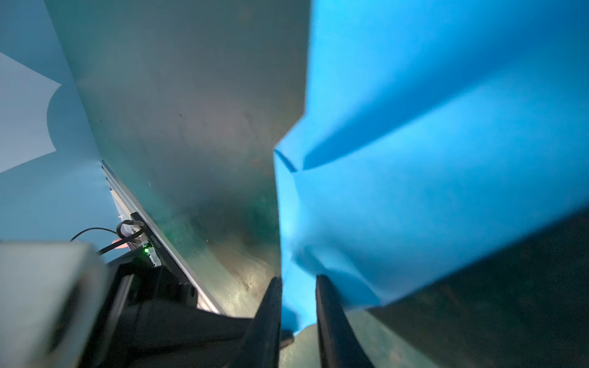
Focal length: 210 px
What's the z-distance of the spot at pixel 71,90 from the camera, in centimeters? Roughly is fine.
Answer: About 41 centimeters.
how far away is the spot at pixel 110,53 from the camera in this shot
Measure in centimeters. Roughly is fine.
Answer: That's 20 centimeters.
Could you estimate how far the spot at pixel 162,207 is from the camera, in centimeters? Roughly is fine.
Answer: I'd estimate 26 centimeters.
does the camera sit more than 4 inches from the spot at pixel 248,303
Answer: Yes.
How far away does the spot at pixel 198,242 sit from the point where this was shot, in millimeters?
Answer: Depth: 216 millimeters.
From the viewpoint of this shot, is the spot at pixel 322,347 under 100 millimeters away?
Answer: Yes.
